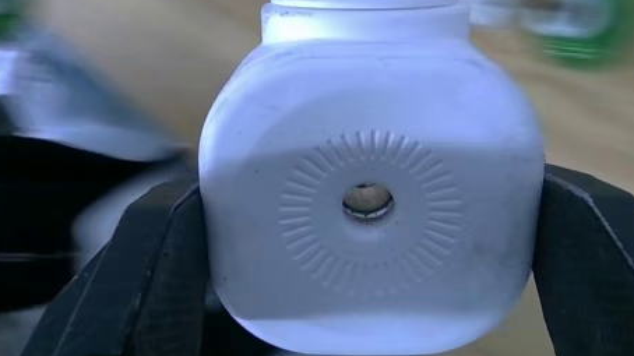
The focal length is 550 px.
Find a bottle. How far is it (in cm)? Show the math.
Position in the image: (370, 152)
Edge pixels: (201, 137), (541, 137)
Apparent size = 541 - 201 = 340 px
True size: about 5.4 cm
Distance from the camera = focal length * true size / apparent size = 550 * 5.4 / 340 = 8.7 cm
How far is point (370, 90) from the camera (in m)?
0.08
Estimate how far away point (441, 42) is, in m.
0.09
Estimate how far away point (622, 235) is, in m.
0.07
